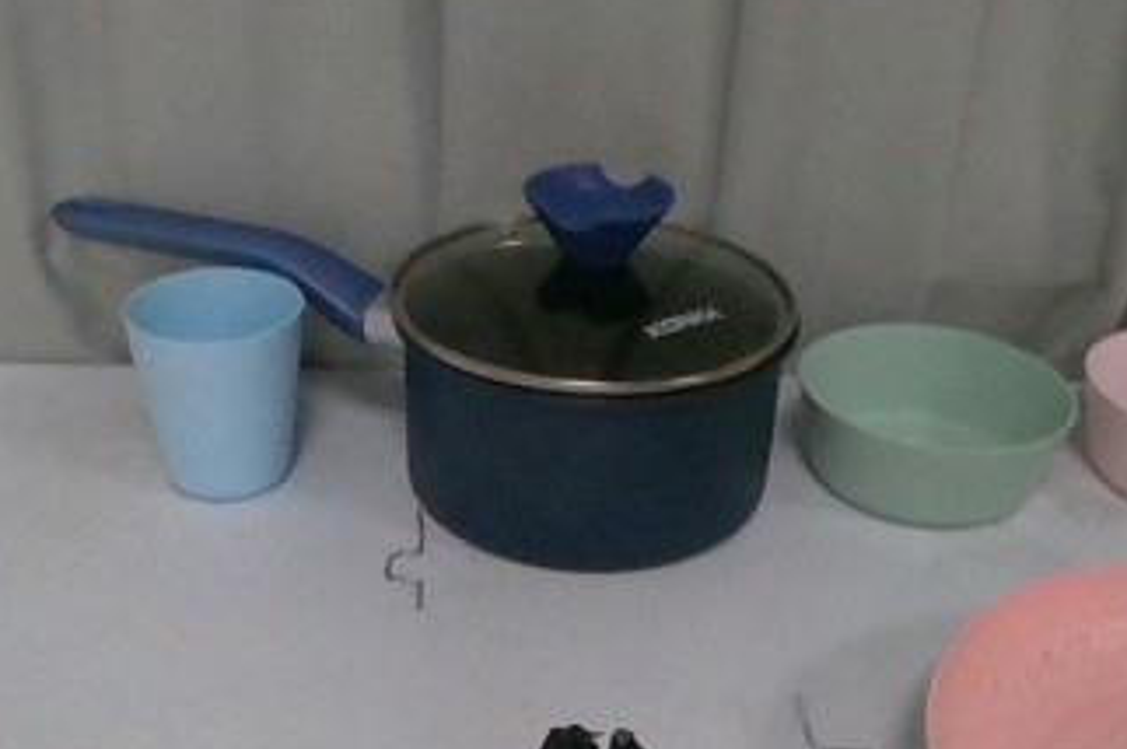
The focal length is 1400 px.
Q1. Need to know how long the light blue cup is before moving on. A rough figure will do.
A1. 4 in

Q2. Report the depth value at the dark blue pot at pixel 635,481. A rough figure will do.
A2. 21 in

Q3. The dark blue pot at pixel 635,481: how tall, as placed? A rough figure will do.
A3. 3 in

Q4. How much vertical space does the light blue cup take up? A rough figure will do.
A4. 3 in

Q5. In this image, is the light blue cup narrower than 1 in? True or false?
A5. false

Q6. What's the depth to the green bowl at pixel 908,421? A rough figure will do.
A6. 26 in

